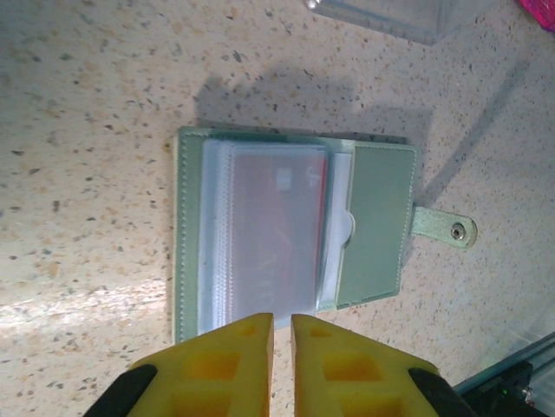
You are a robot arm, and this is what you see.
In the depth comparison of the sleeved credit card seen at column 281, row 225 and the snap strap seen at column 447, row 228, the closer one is the sleeved credit card.
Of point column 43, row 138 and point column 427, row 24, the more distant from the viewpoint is point column 427, row 24.
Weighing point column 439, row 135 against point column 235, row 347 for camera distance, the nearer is point column 235, row 347.
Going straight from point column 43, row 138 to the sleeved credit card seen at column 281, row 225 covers 10 cm.
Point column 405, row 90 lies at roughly 21 cm from the camera.
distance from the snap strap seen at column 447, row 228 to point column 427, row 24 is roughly 13 cm
